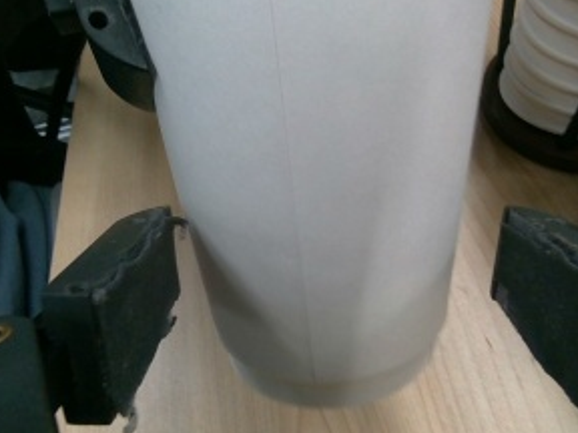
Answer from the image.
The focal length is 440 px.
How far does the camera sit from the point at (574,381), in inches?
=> Somewhere near 3 in.
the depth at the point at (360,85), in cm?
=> Roughly 8 cm from the viewpoint.
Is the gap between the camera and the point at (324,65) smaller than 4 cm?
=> No
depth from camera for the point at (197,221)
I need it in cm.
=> 9 cm, roughly.
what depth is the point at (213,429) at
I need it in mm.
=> Looks like 185 mm.
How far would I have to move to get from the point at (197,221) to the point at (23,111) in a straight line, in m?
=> That's roughly 0.34 m.
